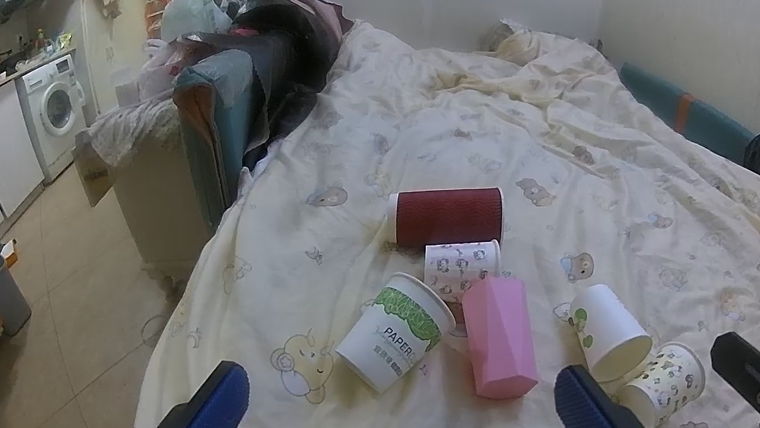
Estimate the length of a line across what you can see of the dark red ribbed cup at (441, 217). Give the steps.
Real size ≈ 12.7 cm
Edges: (388, 220), (502, 214)
Size in pixels = √((502 − 388)² + (220 − 214)²) = 114 px
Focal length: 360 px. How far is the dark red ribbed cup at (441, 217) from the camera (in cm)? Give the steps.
Distance from the camera = focal length × real size ÷ size in pixels = 360 × 12.7 ÷ 114 = 40.1 cm
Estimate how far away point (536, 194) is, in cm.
54.5
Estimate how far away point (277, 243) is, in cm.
35.9
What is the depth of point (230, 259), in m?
0.328
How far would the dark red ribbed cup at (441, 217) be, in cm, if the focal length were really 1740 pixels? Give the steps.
Distance from the camera = focal length × real size ÷ size in pixels = 1740 × 12.7 ÷ 114 = 193.8 cm
